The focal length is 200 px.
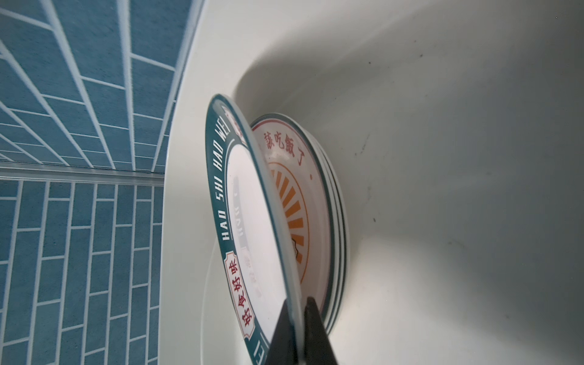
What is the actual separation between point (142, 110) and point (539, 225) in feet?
1.234

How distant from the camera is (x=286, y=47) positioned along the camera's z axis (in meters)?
0.114

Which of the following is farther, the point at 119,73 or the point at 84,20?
the point at 119,73

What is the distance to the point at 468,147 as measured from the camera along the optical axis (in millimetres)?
83

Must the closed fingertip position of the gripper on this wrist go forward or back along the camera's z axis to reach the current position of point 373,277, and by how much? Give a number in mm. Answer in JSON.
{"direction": "forward", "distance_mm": 23}

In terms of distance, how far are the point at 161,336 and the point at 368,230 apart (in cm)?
25.1

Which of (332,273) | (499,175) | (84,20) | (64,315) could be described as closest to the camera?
(499,175)

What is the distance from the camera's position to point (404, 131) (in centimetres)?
10.2

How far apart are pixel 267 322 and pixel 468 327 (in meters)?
0.123

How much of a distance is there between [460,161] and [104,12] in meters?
0.244

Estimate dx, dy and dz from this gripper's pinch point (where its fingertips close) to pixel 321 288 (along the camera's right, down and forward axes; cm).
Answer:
(1.5, 0.1, 2.1)

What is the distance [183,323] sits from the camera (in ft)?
0.772

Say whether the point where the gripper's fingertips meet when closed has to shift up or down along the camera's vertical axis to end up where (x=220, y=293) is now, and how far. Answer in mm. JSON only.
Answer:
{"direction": "down", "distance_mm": 68}

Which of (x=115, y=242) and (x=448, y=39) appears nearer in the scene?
(x=448, y=39)

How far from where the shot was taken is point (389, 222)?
0.110 meters

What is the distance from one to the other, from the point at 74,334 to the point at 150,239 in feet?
0.776

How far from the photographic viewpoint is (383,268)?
112 millimetres

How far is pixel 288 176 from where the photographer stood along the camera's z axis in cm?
16.4

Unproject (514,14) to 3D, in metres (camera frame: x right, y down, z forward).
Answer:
(0.078, -0.059, 0.074)

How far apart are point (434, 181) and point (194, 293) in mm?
266

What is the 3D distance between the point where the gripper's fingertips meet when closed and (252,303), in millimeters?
98

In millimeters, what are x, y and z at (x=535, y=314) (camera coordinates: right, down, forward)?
(79, 38, 68)

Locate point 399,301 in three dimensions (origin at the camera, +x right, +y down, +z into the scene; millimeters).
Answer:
(52, 53, 105)

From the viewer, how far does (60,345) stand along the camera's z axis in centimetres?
46.6

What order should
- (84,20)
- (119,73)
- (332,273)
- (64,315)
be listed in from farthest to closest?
(64,315), (119,73), (84,20), (332,273)

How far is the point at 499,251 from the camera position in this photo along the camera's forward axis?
0.076 meters
